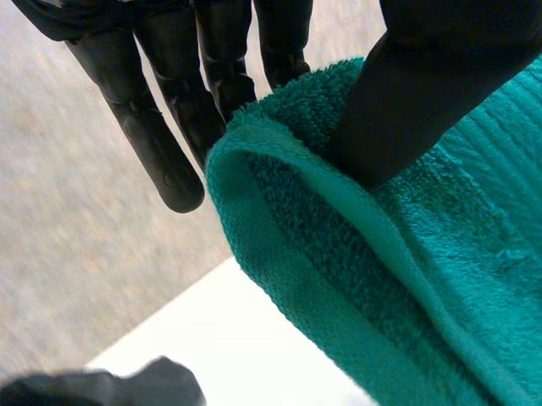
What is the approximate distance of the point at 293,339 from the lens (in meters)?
0.368

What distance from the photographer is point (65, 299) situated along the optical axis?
584 mm

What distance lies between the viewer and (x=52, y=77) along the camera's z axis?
0.548 metres

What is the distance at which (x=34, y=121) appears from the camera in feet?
1.781

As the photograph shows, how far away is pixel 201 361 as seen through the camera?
1.370ft

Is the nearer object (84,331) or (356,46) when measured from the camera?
(84,331)

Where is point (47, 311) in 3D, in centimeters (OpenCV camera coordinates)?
(-39.1, 18.5, 57.5)

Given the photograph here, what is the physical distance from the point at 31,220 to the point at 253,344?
17.20 inches

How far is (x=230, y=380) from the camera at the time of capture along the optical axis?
1.187ft

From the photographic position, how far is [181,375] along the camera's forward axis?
0.358 meters

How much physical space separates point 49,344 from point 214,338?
34.5 cm

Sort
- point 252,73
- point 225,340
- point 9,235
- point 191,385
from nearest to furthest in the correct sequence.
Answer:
point 191,385 < point 225,340 < point 9,235 < point 252,73

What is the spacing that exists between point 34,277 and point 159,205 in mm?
239

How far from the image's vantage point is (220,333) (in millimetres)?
454

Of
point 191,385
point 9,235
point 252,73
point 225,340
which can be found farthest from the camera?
point 252,73

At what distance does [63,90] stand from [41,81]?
32 mm

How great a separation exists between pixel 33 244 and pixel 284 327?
0.458 metres

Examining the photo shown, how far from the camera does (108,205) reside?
0.599 m

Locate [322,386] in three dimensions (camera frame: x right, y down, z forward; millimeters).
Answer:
(46, 164, 299)

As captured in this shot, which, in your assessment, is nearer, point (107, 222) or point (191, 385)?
point (191, 385)

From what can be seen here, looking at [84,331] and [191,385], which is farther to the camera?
[84,331]

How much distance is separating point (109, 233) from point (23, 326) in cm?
20.8

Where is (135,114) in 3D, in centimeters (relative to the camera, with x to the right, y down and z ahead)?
(-4.9, -3.3, 11.9)
